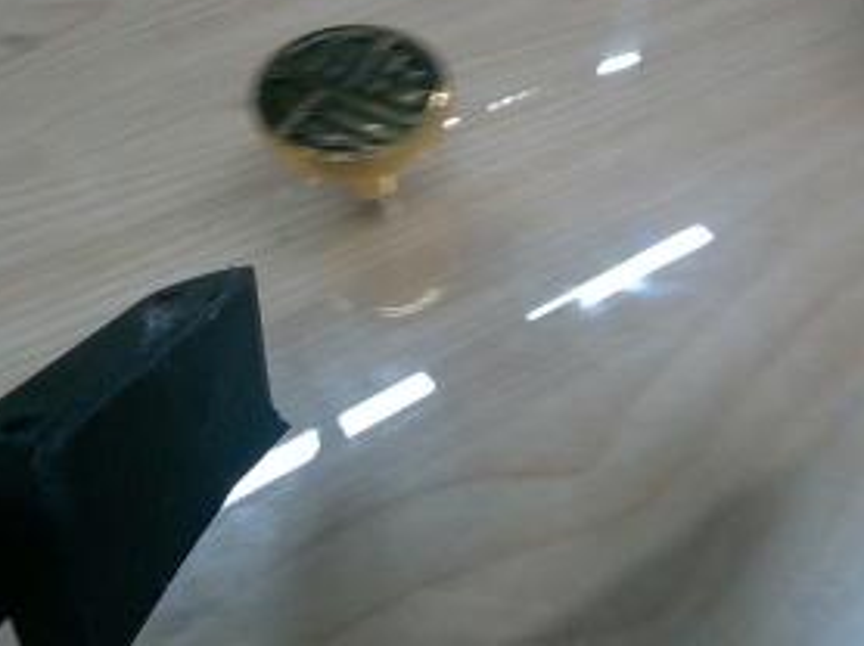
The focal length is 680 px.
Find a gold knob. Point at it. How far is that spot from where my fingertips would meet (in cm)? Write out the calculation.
Where the fingertips would meet: at (592, 318), depth: about 11.4 cm
Gold knob: at (352, 94), depth: about 11.4 cm
Ahead = object depth - fingertip depth = 11.4 - 11.4 = 0.0 cm
Right of the fingertips: about -4.0 cm
Down from the fingertips: about -3.8 cm
Straight-line distance = sqrt(ahead^2 + right^2 + down^2) = sqrt(0.0^2 + (-4.0)^2 + (-3.8)^2) = 5.5 cm
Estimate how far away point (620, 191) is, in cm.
14.9
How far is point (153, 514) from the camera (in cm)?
6.4
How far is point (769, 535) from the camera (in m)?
0.113
